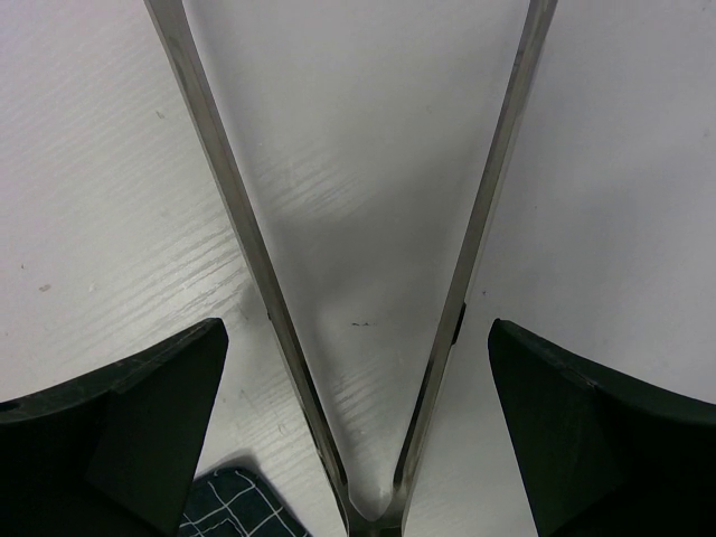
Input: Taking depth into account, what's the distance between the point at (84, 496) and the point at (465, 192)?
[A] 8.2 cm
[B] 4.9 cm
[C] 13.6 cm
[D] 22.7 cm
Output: C
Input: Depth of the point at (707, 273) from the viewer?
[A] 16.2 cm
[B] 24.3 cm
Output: A
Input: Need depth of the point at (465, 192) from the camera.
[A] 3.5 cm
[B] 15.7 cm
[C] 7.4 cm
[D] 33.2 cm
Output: B
